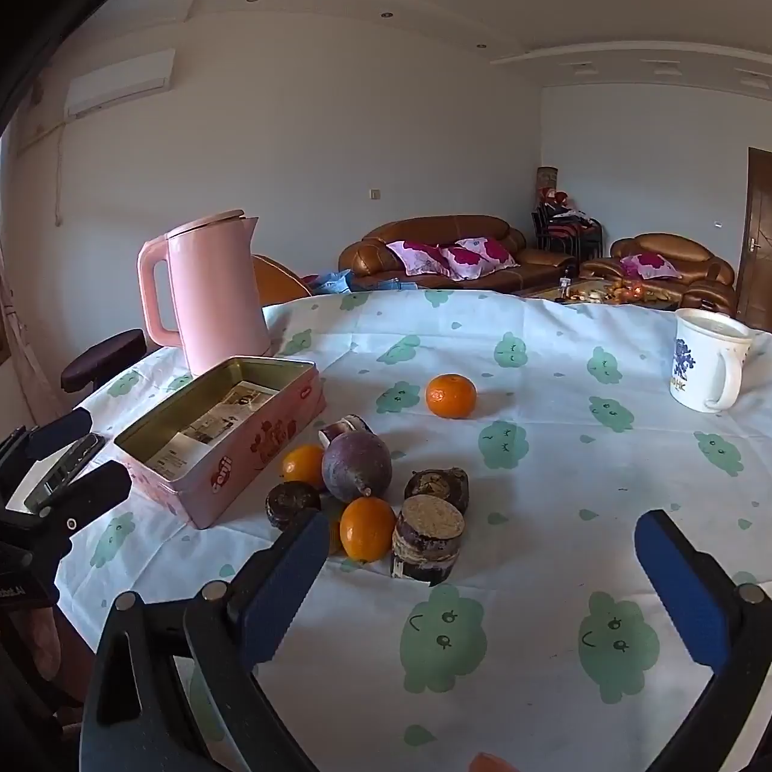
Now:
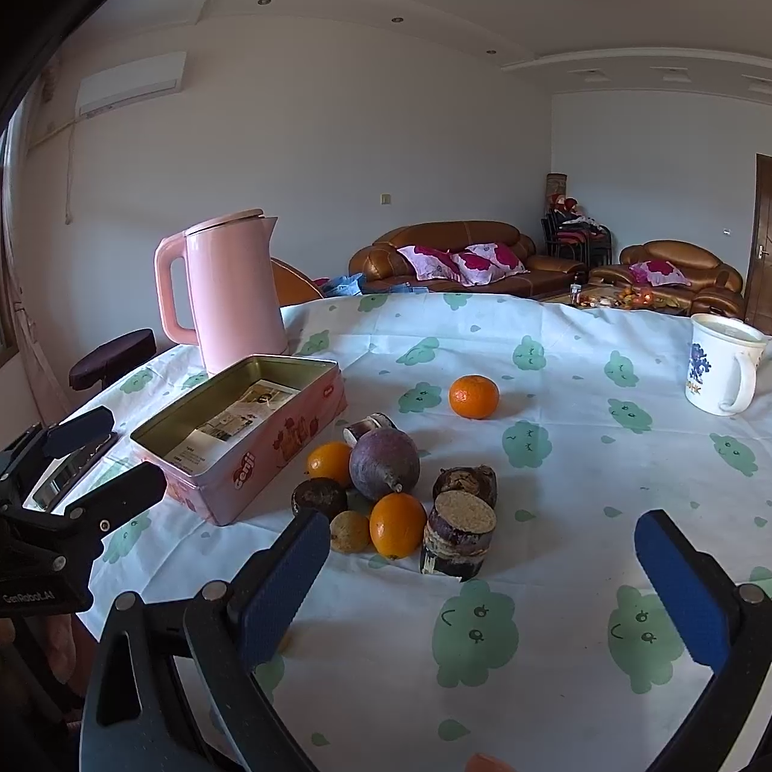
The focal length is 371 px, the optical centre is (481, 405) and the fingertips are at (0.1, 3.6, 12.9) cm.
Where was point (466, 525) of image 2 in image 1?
[432, 530]
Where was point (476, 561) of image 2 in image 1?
[444, 566]
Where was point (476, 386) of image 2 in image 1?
[453, 385]
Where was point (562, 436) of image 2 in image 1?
[540, 435]
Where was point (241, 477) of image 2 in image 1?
[218, 480]
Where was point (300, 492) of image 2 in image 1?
[274, 495]
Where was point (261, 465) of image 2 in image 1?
[238, 468]
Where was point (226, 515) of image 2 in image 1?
[205, 519]
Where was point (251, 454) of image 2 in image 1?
[227, 457]
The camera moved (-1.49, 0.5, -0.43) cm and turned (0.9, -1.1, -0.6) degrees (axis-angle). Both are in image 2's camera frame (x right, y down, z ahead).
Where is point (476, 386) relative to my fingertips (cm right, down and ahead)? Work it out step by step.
In image 1: (453, 385)
Lens distortion: small
With the camera's turn undone = (453, 385) rotated by (-0.9, 1.1, 0.6) degrees = (460, 391)
Disparity in x = 460 - 476 = -16 px
Pixels from centre = 460 - 481 = -21 px
Depth = (focal length × move right - pixels from centre × move ahead) / disparity = (371 × (-1.49) - (-21) × (-0.43)) / (-16) = (-552.79 - 9.03) / (-16) = -561.82 / (-16) = 35.1 cm
Right of the camera = (x - centre x) × depth / focal length = (476 - 481) × 35.1 / 371 = -0.5 cm
Down from the camera = (y - centre y) × depth / focal length = (386 - 405) × 35.1 / 371 = -1.8 cm
Offset = (right, down, depth) - fingertips = (-0.5, -1.8, 35.1) - (0.1, 3.6, 12.9) = (-0.6, -5.4, 22.2) cm
Between the fingers? no
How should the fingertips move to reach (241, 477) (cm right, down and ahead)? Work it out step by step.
In image 1: (218, 480)
Lens distortion: too large to triangulate
Estimated depth ≈ 23.4 cm
Right of the camera ≈ -18.2 cm
Down from the camera ≈ 5.4 cm
Offset = (right, down, depth) - fingertips = (-18.2, 5.4, 23.4) - (0.1, 3.6, 12.9) = (-18.3, 1.8, 10.5) cm
Between the fingers? no
